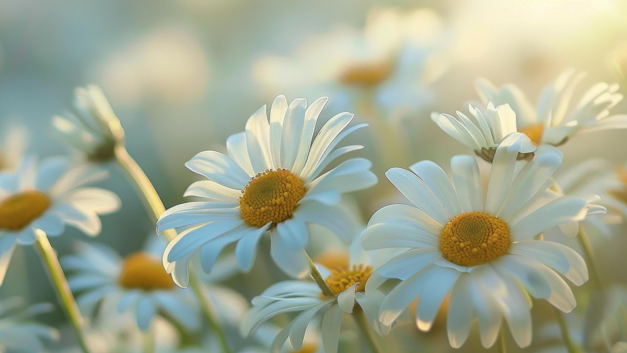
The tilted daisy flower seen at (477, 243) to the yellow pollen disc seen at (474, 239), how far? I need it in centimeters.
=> ~0.1 cm
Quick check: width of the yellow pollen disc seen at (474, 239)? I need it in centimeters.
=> ~1.5 cm
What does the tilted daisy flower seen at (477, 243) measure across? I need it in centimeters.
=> ~4.5 cm
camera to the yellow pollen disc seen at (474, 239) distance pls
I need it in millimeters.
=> ~156 mm
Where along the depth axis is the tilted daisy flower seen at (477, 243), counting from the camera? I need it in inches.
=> ~6.1 in
